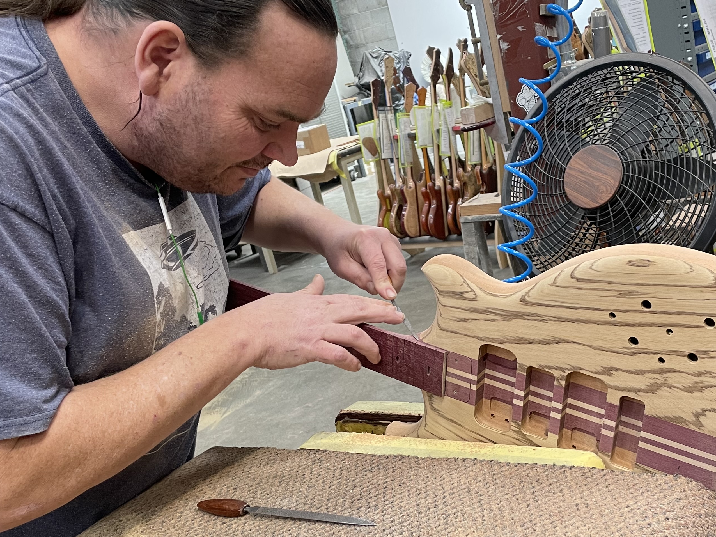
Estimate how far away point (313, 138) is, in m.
5.461
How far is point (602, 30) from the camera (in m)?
1.369
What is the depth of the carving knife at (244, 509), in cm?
87.2
